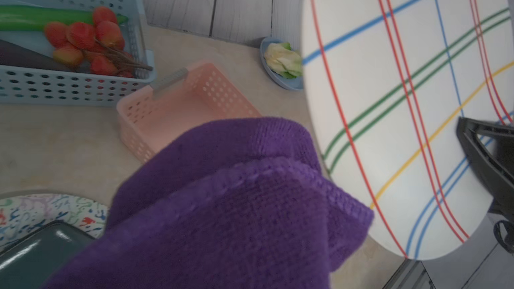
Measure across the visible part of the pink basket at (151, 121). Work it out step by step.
True size ≈ 21.5 cm
Opposite edges: (120, 132), (234, 86)
Apparent size = √((234 − 120)² + (132 − 86)²) = 123 px
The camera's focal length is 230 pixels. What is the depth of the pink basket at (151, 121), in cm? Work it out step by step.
Depth = focal length × true size ÷ apparent size = 230 × 21.5 ÷ 123 = 40.2 cm
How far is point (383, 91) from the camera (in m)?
0.14
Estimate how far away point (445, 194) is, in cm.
17.8
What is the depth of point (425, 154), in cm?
16.3
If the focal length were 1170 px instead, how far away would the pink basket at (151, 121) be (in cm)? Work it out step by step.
Depth = focal length × true size ÷ apparent size = 1170 × 21.5 ÷ 123 = 204.5 cm
